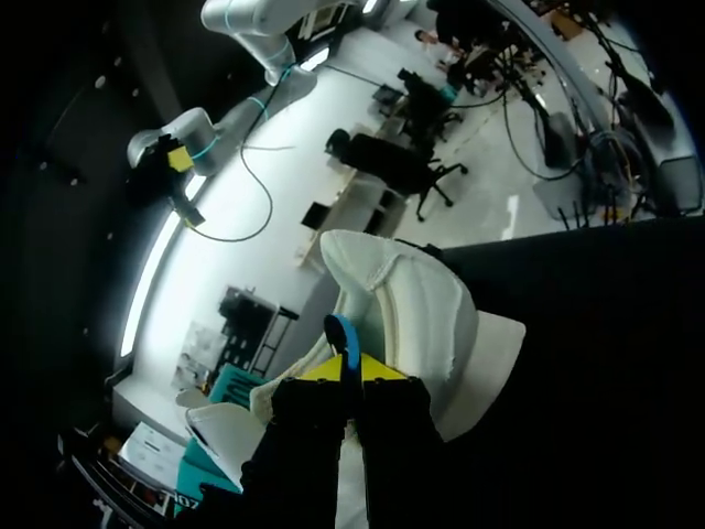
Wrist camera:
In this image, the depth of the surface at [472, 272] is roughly 6.9 inches.
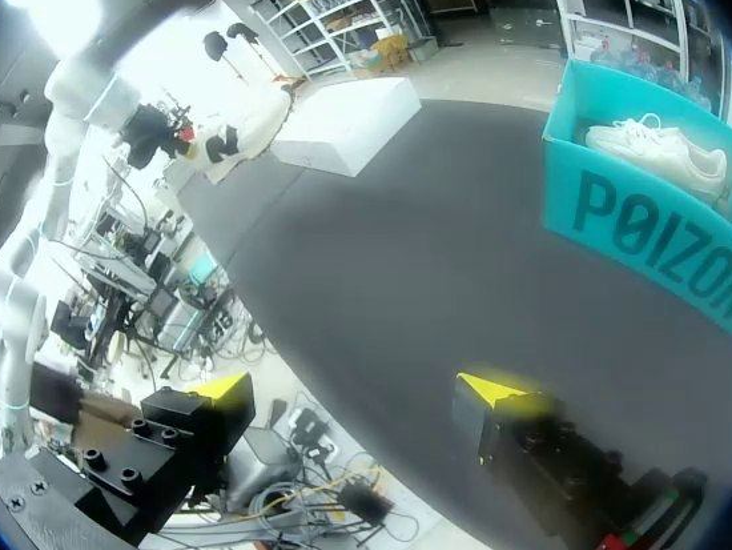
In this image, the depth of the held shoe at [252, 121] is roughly 15.7 inches.
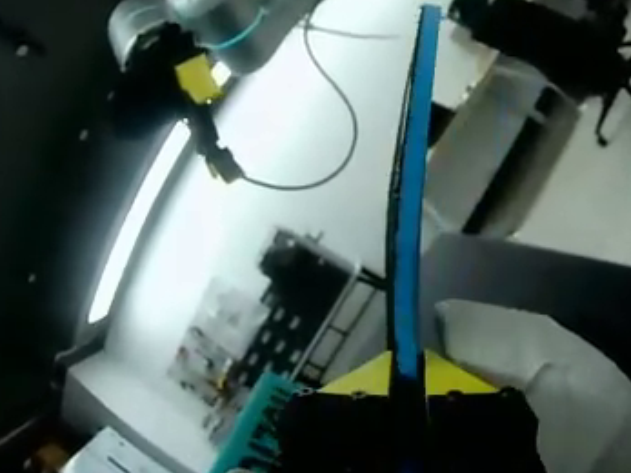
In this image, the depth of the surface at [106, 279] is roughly 116.7 inches.
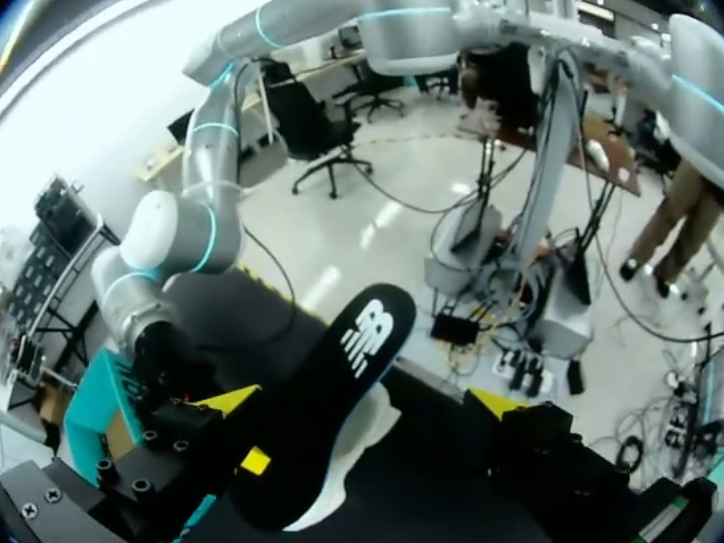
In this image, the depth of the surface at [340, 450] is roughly 12.1 inches.
